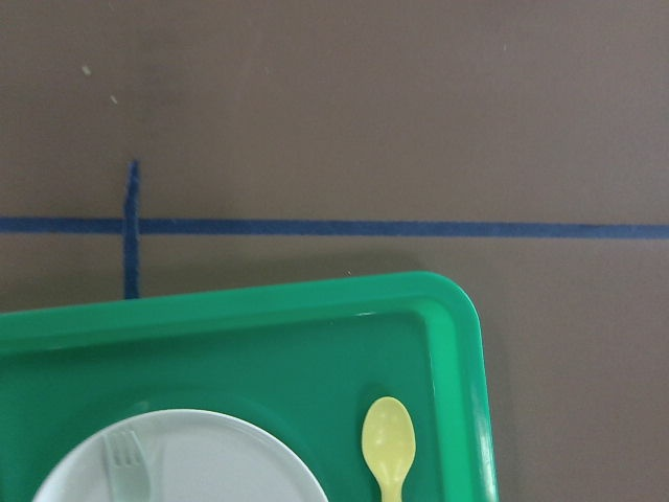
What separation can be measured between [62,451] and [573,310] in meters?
0.336

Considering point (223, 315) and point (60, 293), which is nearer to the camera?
point (223, 315)

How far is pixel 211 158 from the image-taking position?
0.999 feet

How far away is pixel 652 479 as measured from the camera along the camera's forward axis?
1.078 feet

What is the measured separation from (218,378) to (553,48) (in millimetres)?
310

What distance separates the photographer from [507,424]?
0.321 m

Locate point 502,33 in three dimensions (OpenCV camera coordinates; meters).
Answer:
(0.113, -0.147, 0.325)

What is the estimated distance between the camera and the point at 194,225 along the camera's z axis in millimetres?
304

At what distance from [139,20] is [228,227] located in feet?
0.456

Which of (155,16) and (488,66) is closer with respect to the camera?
(155,16)

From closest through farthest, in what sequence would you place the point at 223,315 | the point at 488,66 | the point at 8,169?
the point at 223,315 → the point at 8,169 → the point at 488,66

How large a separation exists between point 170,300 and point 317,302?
8.1 cm

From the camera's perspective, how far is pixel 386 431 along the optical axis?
30.6 cm

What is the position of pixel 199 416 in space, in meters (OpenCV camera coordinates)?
(-0.080, 0.096, 0.285)

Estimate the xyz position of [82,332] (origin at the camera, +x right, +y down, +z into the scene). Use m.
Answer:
(-0.138, 0.043, 0.265)

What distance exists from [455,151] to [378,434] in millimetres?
189

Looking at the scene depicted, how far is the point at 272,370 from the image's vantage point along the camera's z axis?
305mm

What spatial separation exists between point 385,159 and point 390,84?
49mm

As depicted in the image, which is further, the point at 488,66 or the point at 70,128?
the point at 488,66

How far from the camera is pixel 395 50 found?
0.315 meters

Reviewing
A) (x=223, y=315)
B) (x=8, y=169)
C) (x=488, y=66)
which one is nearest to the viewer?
(x=223, y=315)

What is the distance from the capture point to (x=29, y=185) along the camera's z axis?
294mm

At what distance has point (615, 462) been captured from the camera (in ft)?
1.072
